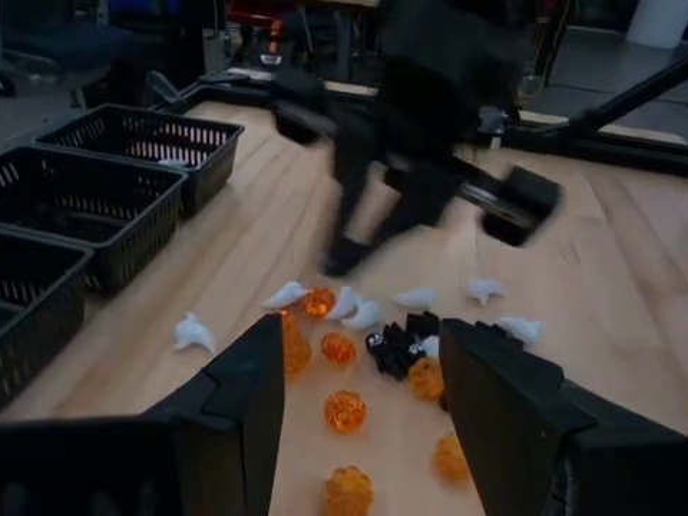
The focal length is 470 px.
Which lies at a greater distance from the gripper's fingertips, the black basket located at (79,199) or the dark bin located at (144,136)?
the dark bin
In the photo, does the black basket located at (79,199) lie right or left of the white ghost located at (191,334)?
left
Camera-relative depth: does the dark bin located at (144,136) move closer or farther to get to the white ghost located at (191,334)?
closer
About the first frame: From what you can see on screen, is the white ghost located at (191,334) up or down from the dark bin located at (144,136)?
down
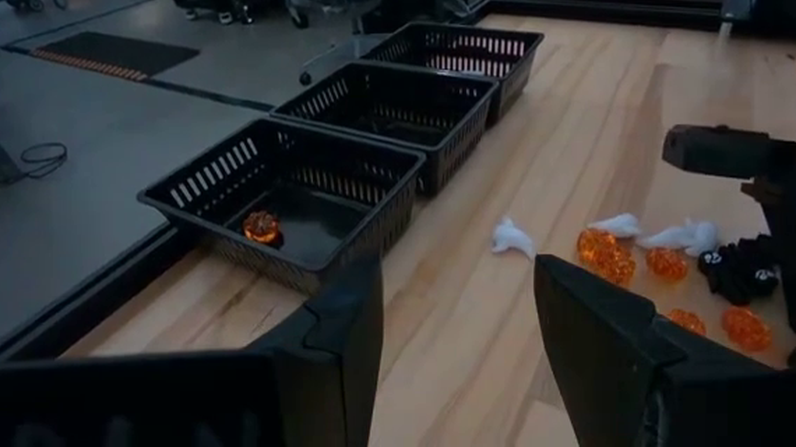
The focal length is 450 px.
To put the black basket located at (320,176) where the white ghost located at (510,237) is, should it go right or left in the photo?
right
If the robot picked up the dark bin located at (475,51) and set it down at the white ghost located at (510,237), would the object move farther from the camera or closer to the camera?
closer
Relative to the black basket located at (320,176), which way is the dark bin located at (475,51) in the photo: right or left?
right
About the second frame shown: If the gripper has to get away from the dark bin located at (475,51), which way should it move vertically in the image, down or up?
down
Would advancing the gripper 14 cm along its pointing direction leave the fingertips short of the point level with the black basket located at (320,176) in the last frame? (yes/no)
yes
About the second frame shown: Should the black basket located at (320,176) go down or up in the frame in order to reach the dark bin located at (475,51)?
up
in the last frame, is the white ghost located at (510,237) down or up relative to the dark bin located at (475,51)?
down
